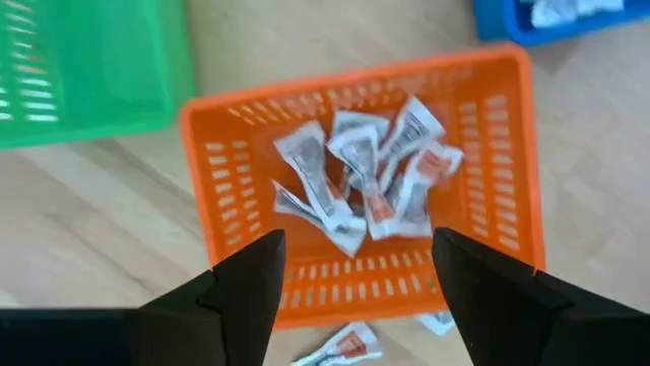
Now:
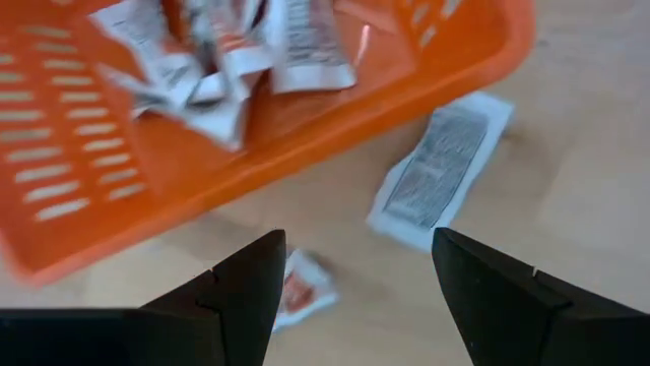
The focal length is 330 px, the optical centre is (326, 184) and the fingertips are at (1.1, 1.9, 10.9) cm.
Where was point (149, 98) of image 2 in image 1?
[300, 208]
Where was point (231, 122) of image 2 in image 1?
[357, 245]
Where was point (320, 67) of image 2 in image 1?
[416, 225]
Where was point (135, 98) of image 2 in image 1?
[283, 199]
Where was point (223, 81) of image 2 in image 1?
[363, 223]
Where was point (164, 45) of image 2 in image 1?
[328, 188]
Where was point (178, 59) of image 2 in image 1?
[339, 203]
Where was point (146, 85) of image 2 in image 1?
[304, 203]
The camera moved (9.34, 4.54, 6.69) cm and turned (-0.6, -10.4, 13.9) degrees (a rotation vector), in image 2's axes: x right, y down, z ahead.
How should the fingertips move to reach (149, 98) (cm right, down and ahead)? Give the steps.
Match in image 1: (300, 208)
Lens distortion: small
Without the rotation = (300, 208) rotated by (0.6, 10.4, -13.9) degrees = (366, 203)
Parallax in x = 366 - 149 = 217 px
Pixels from centre = 366 - 326 = 40 px
Depth = (focal length · move right - pixels from centre · move ahead) / parallax = (330 · 9.34 - 40 · 6.69) / 217 = (3082.2 - 267.6) / 217 = 2814.6 / 217 = 13.0 cm
Right of the camera = (x - centre x) · depth / focal length = (149 - 326) · 13.0 / 330 = -7.0 cm
Down from the camera = (y - centre y) · depth / focal length = (98 - 184) · 13.0 / 330 = -3.4 cm
From the fingertips = (right, down, depth) - fingertips = (-7.0, -3.4, 13.0) - (1.1, 1.9, 10.9) = (-8.1, -5.3, 2.1) cm
Would closing now pinch that exact spot? no
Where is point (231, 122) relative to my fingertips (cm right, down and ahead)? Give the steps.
Match in image 1: (357, 245)
Lens distortion: small
Without the rotation = (357, 245) rotated by (0.6, 10.4, -13.9) degrees = (433, 227)
Parallax in x = 433 - 231 = 202 px
Pixels from centre = 433 - 326 = 107 px
Depth = (focal length · move right - pixels from centre · move ahead) / parallax = (330 · 9.34 - 107 · 6.69) / 202 = (3082.2 - 715.83) / 202 = 2366.37 / 202 = 11.7 cm
Right of the camera = (x - centre x) · depth / focal length = (231 - 326) · 11.7 / 330 = -3.4 cm
Down from the camera = (y - centre y) · depth / focal length = (122 - 184) · 11.7 / 330 = -2.2 cm
From the fingertips = (right, down, depth) - fingertips = (-3.4, -2.2, 11.7) - (1.1, 1.9, 10.9) = (-4.5, -4.1, 0.8) cm
Would closing now pinch that exact spot? no
